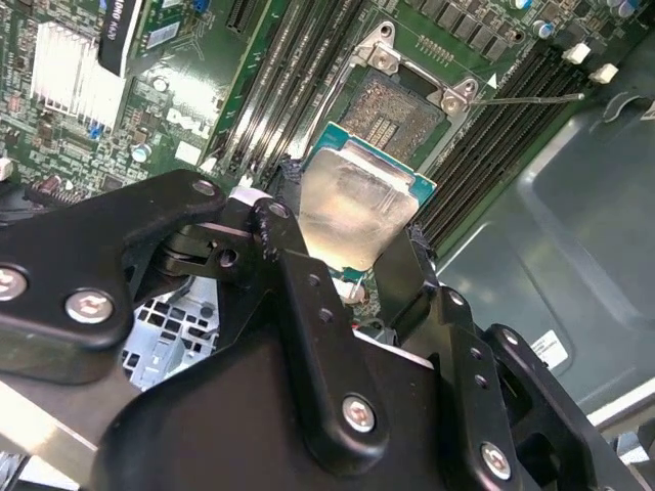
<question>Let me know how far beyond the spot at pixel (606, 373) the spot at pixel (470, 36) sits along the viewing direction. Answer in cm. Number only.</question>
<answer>5.0</answer>
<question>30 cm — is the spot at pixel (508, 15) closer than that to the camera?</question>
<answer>Yes.</answer>
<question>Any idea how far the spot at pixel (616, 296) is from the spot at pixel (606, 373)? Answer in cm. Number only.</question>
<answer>3.5</answer>
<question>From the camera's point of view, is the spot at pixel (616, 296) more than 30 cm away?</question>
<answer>No.</answer>
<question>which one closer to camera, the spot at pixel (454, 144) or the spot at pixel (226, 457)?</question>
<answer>spot at pixel (226, 457)</answer>
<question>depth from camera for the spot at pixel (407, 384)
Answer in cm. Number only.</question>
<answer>8.3</answer>
